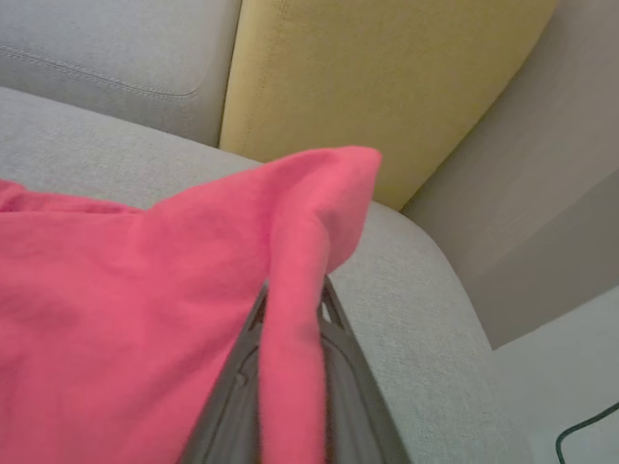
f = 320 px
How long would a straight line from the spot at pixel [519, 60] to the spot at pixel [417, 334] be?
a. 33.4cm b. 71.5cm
a. 33.4cm

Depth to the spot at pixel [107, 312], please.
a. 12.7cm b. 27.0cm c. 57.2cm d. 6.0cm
a. 12.7cm

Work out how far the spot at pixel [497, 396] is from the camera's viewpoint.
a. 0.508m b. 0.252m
b. 0.252m

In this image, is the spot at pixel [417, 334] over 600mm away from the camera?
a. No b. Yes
a. No

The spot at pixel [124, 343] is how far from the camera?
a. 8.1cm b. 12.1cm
b. 12.1cm

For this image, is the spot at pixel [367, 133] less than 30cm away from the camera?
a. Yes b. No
b. No

